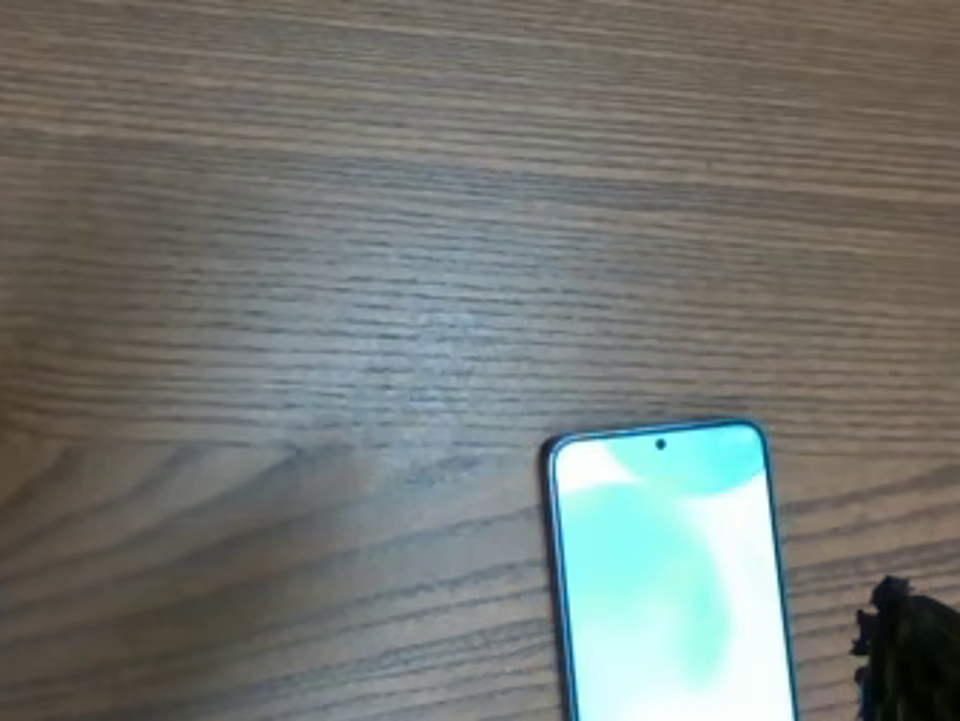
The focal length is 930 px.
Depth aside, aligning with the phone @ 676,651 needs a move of 2.9 inches right and 5.9 inches down.
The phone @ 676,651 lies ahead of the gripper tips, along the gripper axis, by 5.5 inches.
